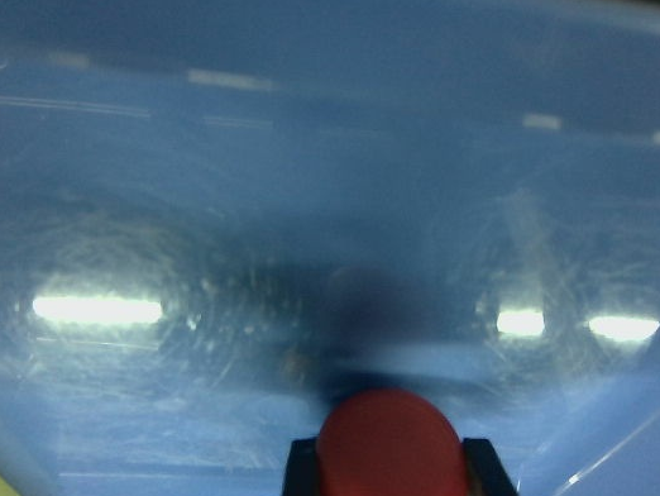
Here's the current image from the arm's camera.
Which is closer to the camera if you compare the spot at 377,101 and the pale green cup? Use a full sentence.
I can't tell, because I don't see any pale green cup.

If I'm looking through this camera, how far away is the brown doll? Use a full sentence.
The camera can't see the brown doll from here.

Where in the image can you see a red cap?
391,468

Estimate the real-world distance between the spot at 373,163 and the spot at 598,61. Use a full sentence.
The spot at 373,163 and the spot at 598,61 sit about 0.039 m from each other.

